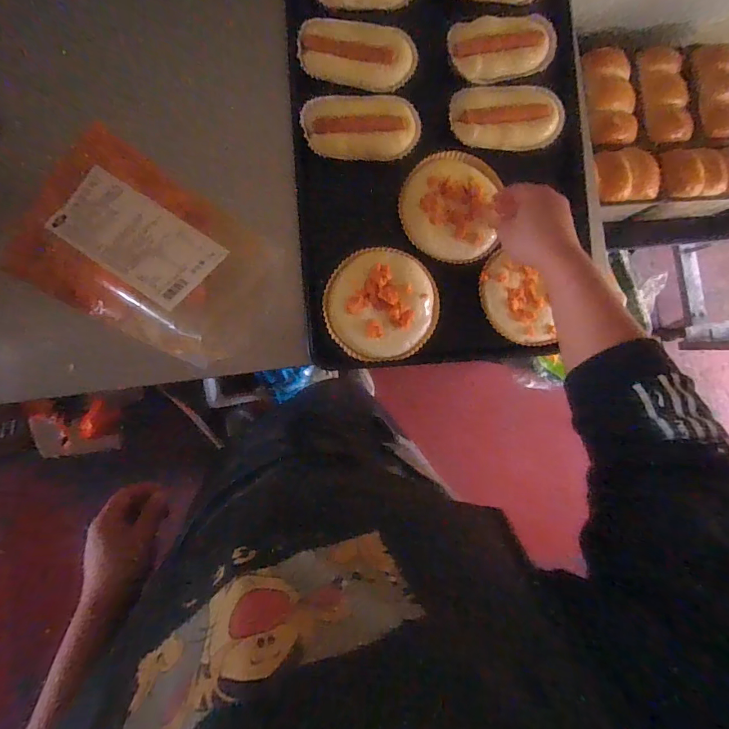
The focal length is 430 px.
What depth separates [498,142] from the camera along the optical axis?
0.580 meters

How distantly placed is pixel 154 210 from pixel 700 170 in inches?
38.76

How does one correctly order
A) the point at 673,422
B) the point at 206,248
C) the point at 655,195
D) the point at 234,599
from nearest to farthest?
the point at 234,599, the point at 673,422, the point at 206,248, the point at 655,195

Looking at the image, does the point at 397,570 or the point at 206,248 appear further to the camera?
the point at 206,248

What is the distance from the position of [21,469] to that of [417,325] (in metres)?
1.314

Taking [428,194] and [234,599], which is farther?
[428,194]

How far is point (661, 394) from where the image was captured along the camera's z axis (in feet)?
1.163

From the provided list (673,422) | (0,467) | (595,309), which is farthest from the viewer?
(0,467)

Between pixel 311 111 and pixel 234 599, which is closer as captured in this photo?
pixel 234 599

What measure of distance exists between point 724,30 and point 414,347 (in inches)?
45.88

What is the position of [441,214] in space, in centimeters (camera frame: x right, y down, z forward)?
(10.6, -20.7, 57.3)

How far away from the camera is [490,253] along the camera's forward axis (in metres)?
0.582

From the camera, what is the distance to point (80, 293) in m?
0.502

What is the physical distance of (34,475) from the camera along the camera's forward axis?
128.5cm

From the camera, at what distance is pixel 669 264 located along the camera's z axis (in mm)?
1554

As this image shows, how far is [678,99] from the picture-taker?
0.831 m

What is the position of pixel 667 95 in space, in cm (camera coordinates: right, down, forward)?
(61.2, -54.6, 83.3)

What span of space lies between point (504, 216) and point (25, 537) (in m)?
1.572

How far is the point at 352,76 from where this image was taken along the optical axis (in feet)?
1.843

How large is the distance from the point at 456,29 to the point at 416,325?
0.418 metres

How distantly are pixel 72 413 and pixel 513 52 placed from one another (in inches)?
42.83

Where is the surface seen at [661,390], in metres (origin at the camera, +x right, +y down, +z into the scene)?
(0.242, 0.020, 0.355)

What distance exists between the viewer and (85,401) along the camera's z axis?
37.76 inches
